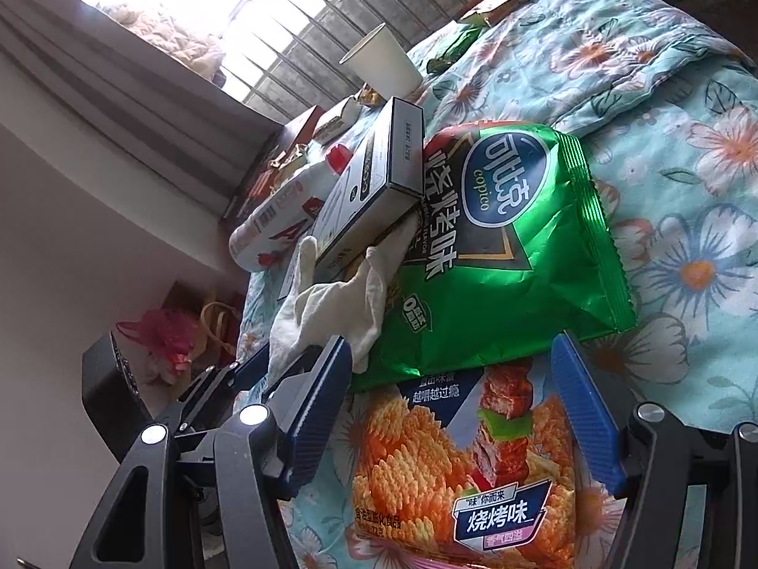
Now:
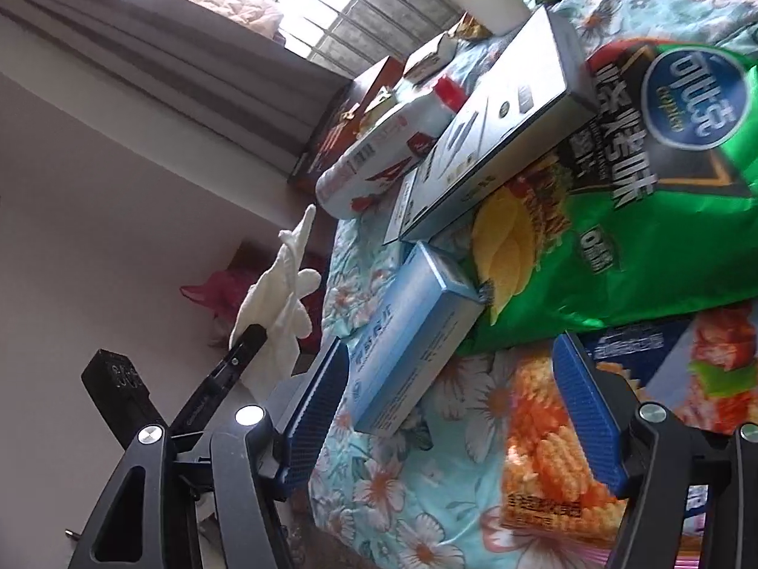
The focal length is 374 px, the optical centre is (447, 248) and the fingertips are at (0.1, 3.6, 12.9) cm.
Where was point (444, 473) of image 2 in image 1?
[320, 493]
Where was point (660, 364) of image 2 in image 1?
[457, 409]
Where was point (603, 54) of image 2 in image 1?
[436, 141]
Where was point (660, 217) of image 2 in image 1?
[456, 287]
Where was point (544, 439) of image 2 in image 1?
[376, 464]
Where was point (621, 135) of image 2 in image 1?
[443, 214]
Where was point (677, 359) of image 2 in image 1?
[469, 406]
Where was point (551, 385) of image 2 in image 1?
[384, 422]
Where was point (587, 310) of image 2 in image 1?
[410, 362]
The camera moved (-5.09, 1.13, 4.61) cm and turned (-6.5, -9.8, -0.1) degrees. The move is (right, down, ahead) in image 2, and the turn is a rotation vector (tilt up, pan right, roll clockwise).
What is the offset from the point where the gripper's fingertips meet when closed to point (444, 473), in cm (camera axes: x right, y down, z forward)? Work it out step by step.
In image 1: (320, 493)
Lens distortion: too large to triangulate
Depth by eye ≈ 20.5 cm
Right of the camera ≈ -0.2 cm
Down from the camera ≈ 14.2 cm
From the fingertips = (right, down, depth) - fingertips = (-0.2, 14.2, 20.5) - (0.1, 3.6, 12.9) = (-0.3, 10.6, 7.6) cm
Between the fingers? no
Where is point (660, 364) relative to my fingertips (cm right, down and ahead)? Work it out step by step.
In image 1: (457, 409)
Lens distortion: too large to triangulate
Depth by eye ≈ 12.7 cm
Right of the camera ≈ 8.5 cm
Down from the camera ≈ 4.6 cm
From the fingertips = (right, down, depth) - fingertips = (8.5, 4.6, 12.7) - (0.1, 3.6, 12.9) = (8.4, 1.0, -0.2) cm
Between the fingers? no
